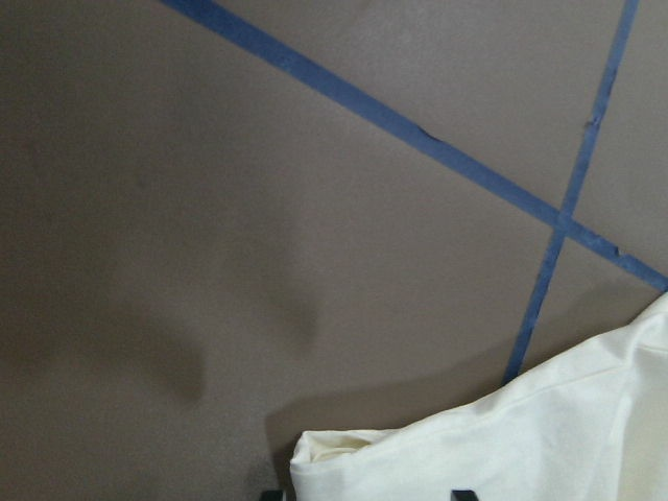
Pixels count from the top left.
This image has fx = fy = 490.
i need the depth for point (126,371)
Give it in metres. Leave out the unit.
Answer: 0.171
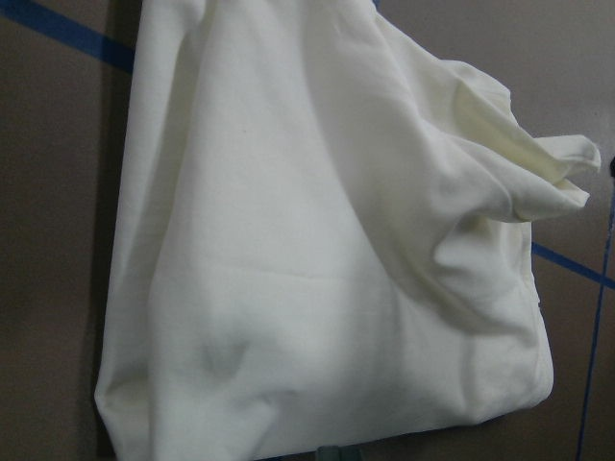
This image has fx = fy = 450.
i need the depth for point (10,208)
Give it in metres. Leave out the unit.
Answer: 0.162
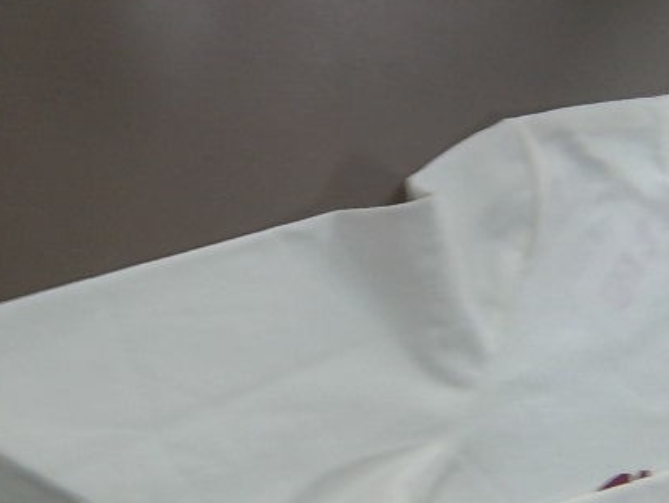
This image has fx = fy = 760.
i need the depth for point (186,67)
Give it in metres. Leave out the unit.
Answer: 0.324
